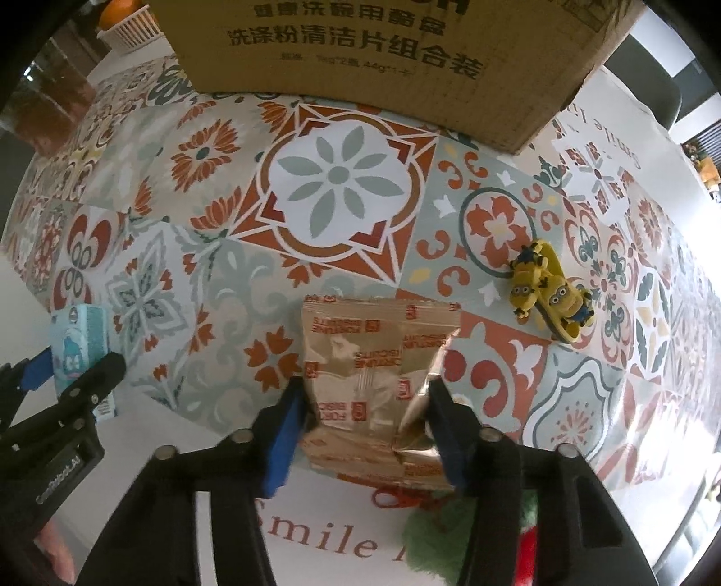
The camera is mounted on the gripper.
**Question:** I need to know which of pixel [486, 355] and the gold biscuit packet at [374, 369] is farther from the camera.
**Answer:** The more distant is pixel [486, 355].

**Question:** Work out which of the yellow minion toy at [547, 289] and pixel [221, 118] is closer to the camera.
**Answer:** Should be the yellow minion toy at [547, 289].

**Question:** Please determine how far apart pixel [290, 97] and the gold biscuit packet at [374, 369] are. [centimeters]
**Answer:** Roughly 17.2 cm.

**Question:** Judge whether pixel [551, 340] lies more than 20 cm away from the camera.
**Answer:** no

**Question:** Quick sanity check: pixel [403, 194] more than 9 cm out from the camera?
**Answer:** yes

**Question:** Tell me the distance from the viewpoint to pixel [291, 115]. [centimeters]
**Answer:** Looks like 13.6 cm.

